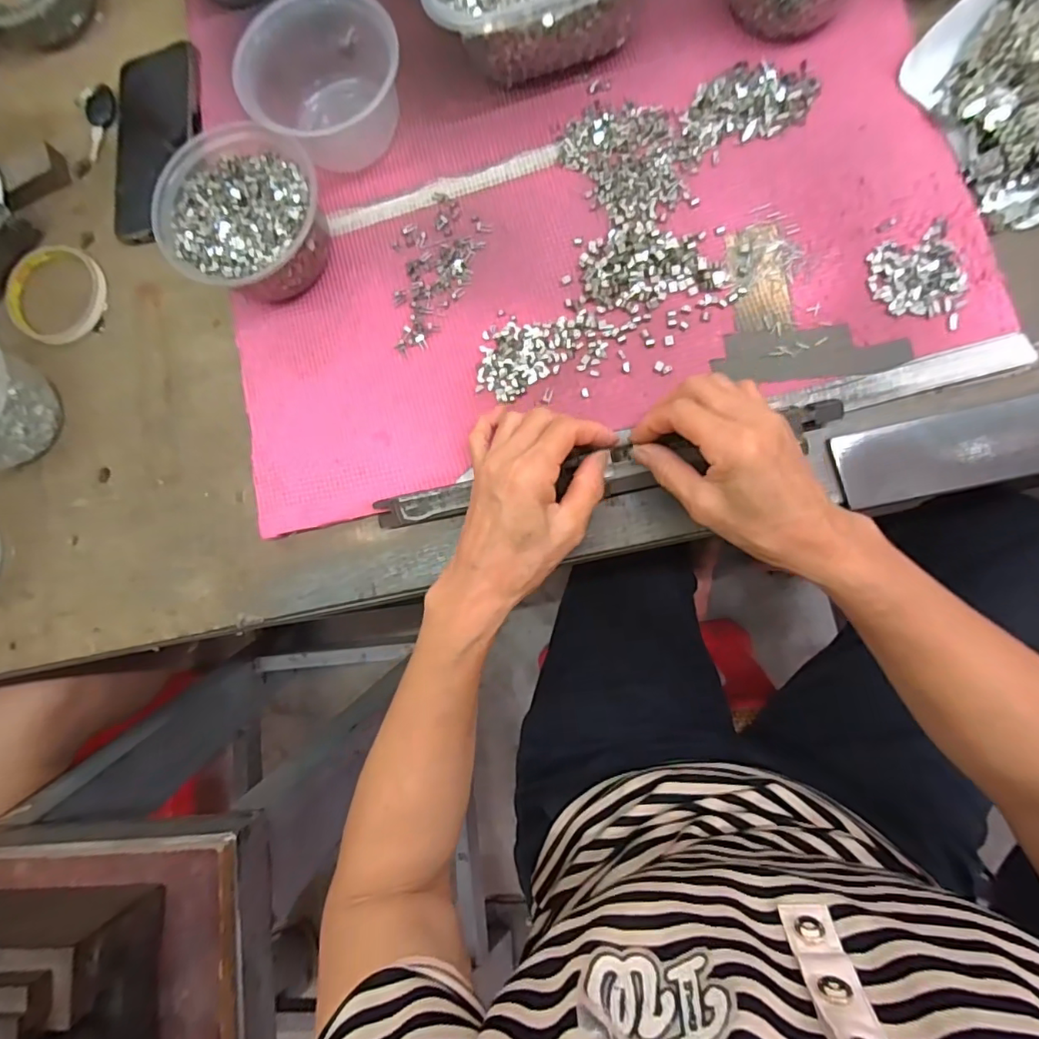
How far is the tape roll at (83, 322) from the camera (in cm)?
45.0
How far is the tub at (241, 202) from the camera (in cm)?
39.2
